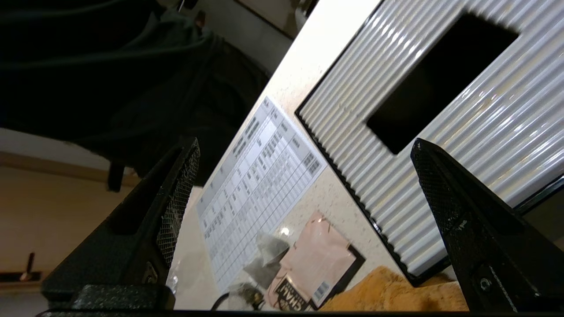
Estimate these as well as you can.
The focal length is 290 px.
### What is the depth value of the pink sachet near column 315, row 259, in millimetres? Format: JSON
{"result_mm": 317}

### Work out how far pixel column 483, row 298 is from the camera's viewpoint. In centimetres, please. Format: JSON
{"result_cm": 7.6}

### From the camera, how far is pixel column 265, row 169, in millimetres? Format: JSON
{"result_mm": 457}

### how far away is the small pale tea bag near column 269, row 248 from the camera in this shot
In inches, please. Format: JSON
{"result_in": 14.9}

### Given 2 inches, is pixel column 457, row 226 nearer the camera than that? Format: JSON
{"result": false}

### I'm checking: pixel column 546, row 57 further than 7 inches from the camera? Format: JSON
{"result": false}

